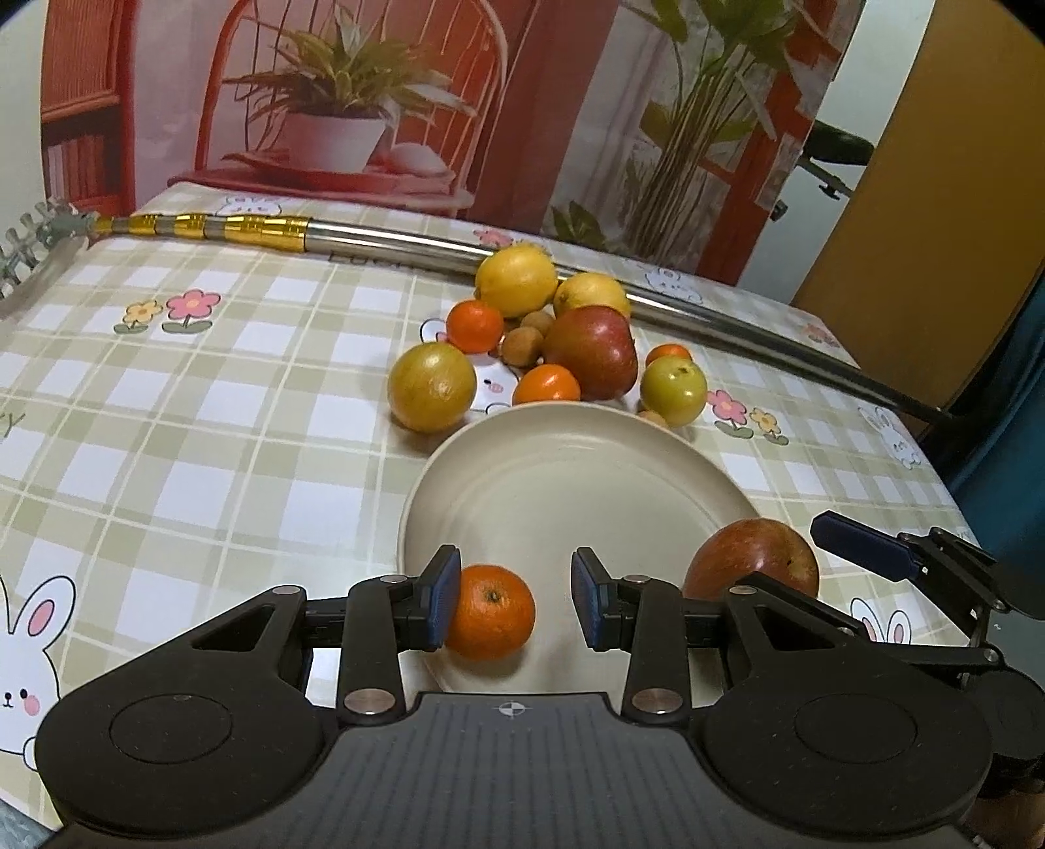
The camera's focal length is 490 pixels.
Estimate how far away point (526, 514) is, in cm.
23.7
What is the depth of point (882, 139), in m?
0.46
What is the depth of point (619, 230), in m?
0.72
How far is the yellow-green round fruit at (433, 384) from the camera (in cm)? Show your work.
Actual size ≈ 4.7 cm
Endpoints: (398, 420), (463, 355)
Apparent size = √((463 − 398)² + (420 − 355)²) = 92 px
Depth = focal length × actual size ÷ apparent size = 490 × 4.7 ÷ 92 = 25.0 cm
